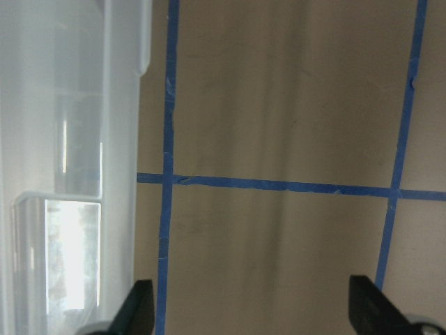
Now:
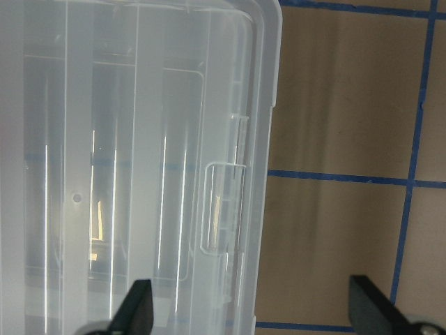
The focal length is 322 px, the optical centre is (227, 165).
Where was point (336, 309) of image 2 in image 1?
out of view
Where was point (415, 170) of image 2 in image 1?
[401, 176]
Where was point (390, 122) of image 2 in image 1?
[367, 107]
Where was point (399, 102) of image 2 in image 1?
[381, 77]
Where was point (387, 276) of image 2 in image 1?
hidden
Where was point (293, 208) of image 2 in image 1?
[228, 230]
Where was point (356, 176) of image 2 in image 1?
[318, 184]
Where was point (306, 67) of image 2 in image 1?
[244, 22]
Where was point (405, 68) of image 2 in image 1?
[390, 27]
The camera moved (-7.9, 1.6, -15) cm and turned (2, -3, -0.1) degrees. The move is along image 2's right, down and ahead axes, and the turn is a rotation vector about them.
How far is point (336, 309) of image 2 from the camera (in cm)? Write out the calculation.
Match in image 1: out of view, so can't triangulate
Depth by eye: about 50.3 cm
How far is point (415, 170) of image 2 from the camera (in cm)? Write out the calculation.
Match in image 1: (401, 176)
Lens distortion: small
Corrected for the turn = (401, 176) rotated by (-2, 3, 0.1) degrees = (424, 188)
Shift in y = 188 - 170 = 18 px
Pixels from centre = 188 - 165 = 23 px
Depth = (focal length * move down - pixels from centre * move ahead) / shift = (322 * 1.6 - 23 * (-15)) / 18 = (515.2 - (-345)) / 18 = 860.2 / 18 = 47.8 cm
